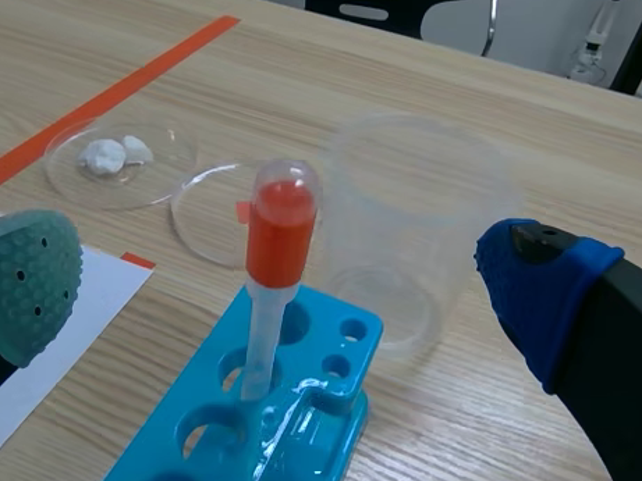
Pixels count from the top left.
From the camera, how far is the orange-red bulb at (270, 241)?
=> It's roughly 10.1 cm from the lens.
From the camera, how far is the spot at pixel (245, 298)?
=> It's roughly 18.7 cm from the lens.
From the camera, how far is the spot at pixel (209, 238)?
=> It's roughly 30.7 cm from the lens.
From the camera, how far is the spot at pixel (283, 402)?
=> It's roughly 15.9 cm from the lens.
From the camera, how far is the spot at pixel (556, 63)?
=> It's roughly 168.0 cm from the lens.
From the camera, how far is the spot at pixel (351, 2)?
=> It's roughly 116.0 cm from the lens.
